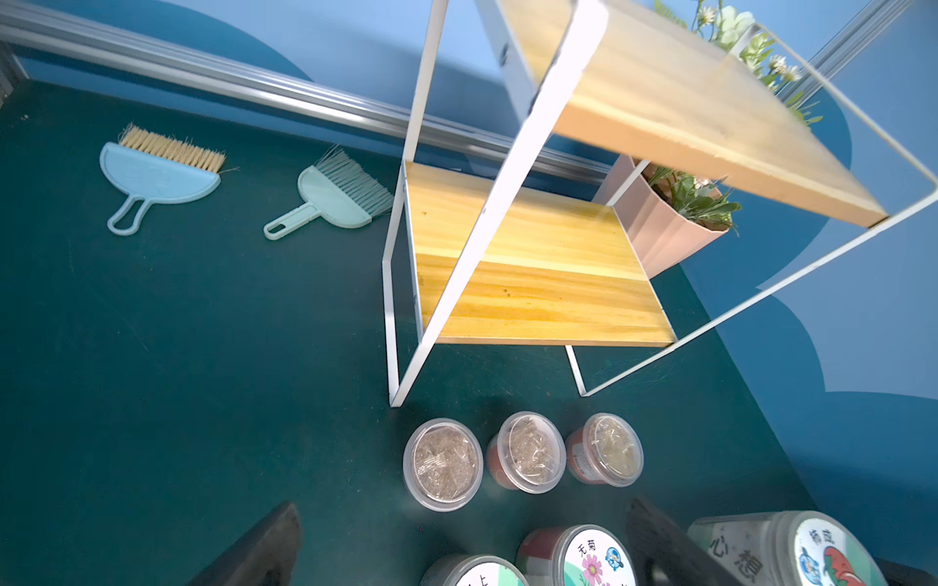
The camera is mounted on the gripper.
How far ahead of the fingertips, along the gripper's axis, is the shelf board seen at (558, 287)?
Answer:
242 mm
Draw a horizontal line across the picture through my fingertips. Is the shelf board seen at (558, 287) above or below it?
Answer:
Above
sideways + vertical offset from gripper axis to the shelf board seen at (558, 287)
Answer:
Right 96 mm / down 37 mm
